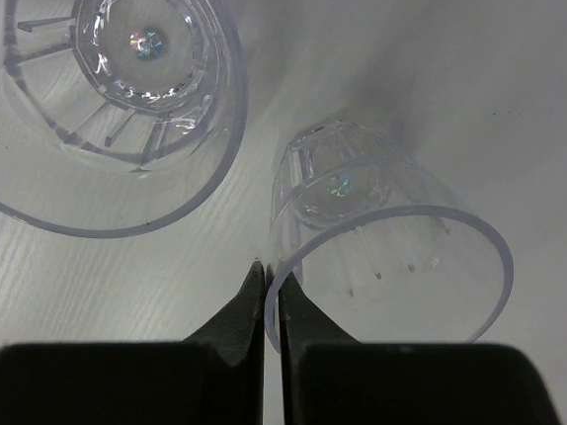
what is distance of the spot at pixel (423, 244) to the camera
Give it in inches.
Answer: about 9.1 in
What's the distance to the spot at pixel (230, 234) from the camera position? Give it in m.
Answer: about 0.219 m
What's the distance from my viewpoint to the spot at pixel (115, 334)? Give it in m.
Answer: about 0.251 m
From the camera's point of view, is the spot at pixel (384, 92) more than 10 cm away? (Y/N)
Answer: Y
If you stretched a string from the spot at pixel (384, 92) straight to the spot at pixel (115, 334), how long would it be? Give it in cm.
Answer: about 22.1 cm
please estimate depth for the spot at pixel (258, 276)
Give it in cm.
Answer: about 12.7 cm
